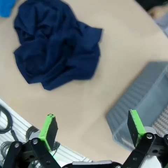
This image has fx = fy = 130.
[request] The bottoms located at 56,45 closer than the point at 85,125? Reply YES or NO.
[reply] YES
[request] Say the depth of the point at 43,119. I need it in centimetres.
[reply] The point at 43,119 sits about 42.3 cm away.
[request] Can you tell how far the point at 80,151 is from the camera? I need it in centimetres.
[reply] Depth: 46.5 cm.
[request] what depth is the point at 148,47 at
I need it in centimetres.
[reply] About 41.0 cm from the camera.
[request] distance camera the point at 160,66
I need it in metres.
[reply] I'd estimate 0.331 m.
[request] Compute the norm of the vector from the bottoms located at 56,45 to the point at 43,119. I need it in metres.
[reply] 0.259 m or so.
